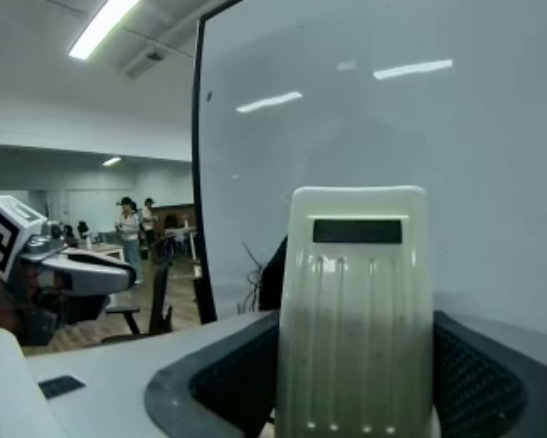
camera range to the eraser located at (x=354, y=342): 8 centimetres
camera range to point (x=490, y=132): 23 centimetres
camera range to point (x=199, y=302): 56 centimetres
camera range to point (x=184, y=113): 460 centimetres
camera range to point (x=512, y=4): 17 centimetres
